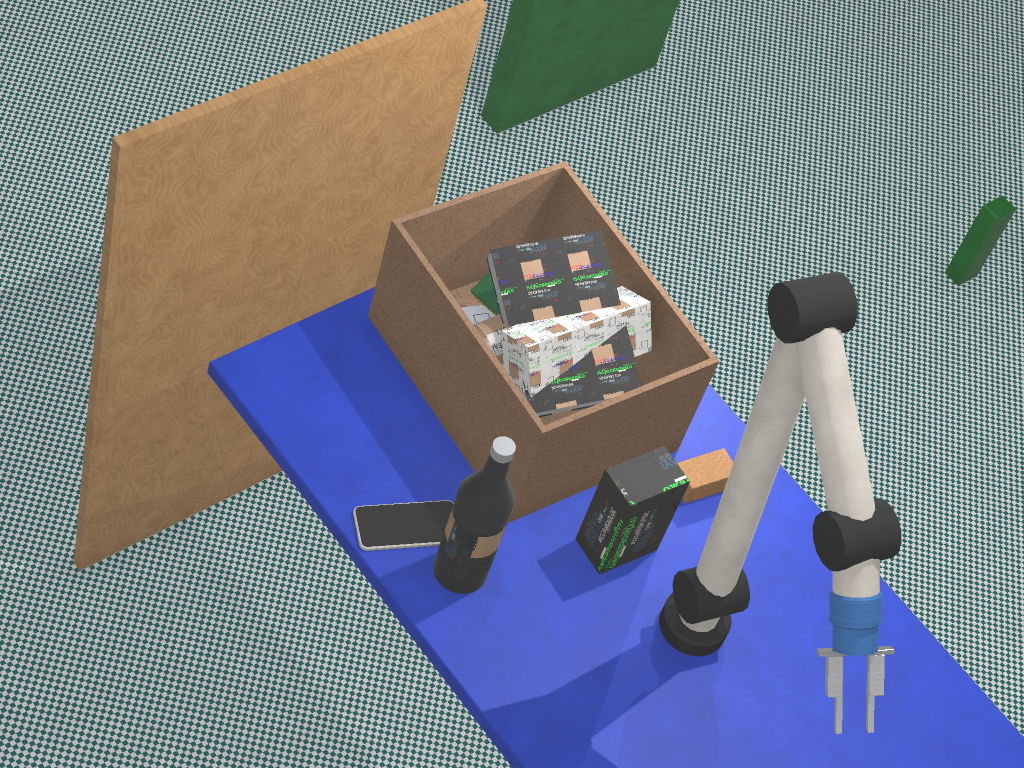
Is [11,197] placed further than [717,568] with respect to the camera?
Yes

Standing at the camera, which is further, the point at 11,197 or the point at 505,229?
the point at 11,197

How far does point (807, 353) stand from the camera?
2.560 metres

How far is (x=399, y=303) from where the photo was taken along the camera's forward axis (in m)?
3.137

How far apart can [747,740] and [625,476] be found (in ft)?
1.285

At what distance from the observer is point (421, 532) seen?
9.914 feet

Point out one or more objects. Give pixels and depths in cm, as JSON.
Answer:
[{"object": "book", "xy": [562, 292], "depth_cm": 307.3}, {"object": "box", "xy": [706, 474], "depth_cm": 314.5}]

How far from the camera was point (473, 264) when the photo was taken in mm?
3275

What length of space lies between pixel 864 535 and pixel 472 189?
225.1cm

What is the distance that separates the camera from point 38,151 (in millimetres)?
4508

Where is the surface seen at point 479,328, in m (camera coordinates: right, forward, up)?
(-0.046, 3.077, 0.078)

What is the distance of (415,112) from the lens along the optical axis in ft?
11.446

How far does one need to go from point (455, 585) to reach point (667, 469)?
0.329 m

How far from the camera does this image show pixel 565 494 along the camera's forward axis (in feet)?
10.188

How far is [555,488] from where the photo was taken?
3.069 m

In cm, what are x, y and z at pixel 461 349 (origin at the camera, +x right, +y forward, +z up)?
(-7.0, 302.0, 4.8)

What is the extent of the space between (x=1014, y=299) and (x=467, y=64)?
1.827 meters
